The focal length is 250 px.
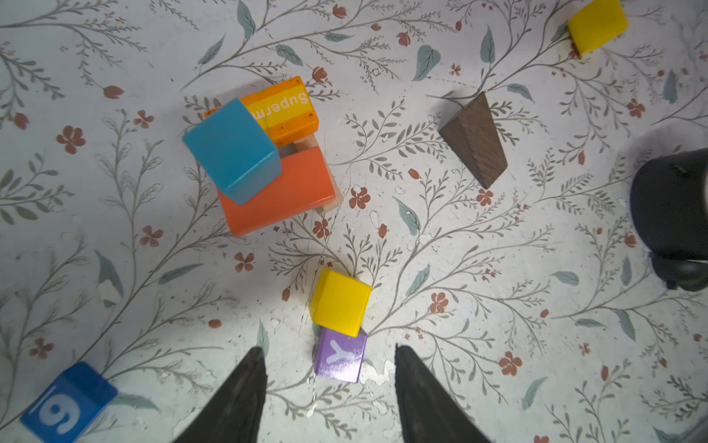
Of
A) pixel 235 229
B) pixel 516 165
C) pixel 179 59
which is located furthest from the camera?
pixel 516 165

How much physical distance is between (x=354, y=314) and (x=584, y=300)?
0.675 ft

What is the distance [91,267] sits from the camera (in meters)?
0.160

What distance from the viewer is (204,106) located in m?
0.179

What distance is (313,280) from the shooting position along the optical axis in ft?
0.586

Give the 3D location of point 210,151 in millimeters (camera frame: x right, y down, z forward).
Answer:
(-53, -27, 106)

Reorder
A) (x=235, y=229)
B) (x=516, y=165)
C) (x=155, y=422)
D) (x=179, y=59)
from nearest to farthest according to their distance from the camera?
(x=235, y=229) → (x=155, y=422) → (x=179, y=59) → (x=516, y=165)

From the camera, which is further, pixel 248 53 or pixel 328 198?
pixel 248 53

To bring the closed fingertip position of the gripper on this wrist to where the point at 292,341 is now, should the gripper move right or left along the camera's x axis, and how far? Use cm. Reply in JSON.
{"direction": "left", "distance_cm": 2.8}

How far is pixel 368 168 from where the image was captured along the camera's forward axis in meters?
0.191

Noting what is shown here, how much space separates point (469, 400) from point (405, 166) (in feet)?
0.569

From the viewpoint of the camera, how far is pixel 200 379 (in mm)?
163

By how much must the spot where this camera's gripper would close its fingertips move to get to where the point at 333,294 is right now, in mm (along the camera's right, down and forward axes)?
(0, -8, 56)

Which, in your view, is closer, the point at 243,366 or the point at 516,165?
the point at 243,366

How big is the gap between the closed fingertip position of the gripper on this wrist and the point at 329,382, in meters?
0.098

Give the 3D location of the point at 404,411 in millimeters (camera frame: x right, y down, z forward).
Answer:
(25, 62, 85)

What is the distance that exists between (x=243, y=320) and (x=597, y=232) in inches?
11.75

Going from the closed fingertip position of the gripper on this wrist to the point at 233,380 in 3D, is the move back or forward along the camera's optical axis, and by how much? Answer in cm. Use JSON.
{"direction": "back", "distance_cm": 1.8}

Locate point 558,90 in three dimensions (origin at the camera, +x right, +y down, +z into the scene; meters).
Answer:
(0.202, -0.107, 0.221)

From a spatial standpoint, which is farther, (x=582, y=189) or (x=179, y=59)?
(x=582, y=189)

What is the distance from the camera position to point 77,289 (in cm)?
15.8

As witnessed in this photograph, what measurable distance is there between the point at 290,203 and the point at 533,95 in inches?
9.20

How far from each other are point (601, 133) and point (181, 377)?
0.385 m

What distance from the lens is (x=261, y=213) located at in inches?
5.34

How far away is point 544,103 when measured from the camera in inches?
8.59

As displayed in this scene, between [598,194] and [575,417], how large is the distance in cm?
17.4

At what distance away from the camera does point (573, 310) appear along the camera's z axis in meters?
0.205
